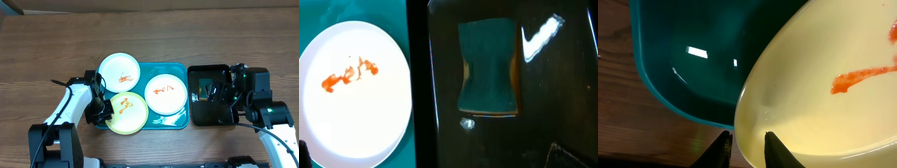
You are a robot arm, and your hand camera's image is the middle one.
Depth-wise, along the approach, the green sponge near 489,67 lies in front of the fingers by six inches.
